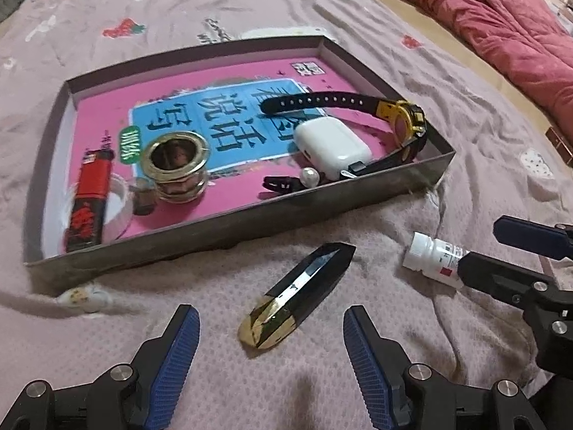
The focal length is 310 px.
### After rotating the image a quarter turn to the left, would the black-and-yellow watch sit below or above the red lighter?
above

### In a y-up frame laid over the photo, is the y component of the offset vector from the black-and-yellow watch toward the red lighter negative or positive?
negative

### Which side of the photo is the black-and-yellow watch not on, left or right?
left

